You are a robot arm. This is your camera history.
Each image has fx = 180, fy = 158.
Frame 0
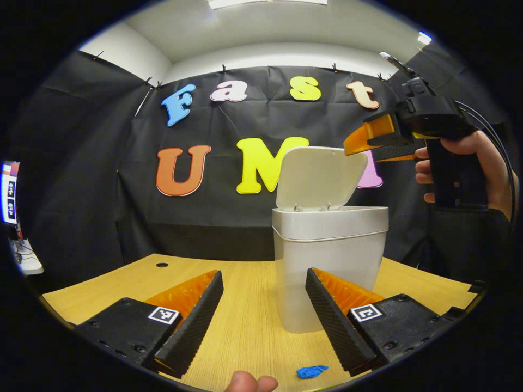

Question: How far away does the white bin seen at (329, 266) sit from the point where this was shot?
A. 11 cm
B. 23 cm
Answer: B

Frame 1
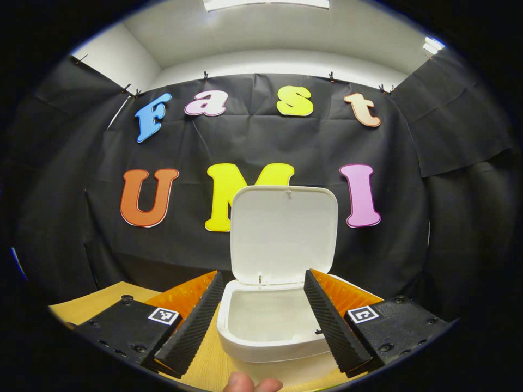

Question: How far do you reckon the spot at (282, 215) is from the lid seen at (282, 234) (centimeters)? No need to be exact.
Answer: 4 cm

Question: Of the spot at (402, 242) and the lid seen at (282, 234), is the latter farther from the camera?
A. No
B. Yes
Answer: A

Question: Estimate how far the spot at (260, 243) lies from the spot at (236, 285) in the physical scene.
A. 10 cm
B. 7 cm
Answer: A

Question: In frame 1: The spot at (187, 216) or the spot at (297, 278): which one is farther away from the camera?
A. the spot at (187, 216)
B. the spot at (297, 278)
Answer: A

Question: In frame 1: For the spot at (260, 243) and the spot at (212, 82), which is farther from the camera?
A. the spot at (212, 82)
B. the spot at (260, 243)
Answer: A

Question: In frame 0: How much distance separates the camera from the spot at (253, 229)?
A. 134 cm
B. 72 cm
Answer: B

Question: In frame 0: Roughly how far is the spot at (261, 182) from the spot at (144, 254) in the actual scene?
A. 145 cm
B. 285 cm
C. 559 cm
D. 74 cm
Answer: D

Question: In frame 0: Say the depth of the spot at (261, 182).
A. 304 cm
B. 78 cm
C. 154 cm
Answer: B

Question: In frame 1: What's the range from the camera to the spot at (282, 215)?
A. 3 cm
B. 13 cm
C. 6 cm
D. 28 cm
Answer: D

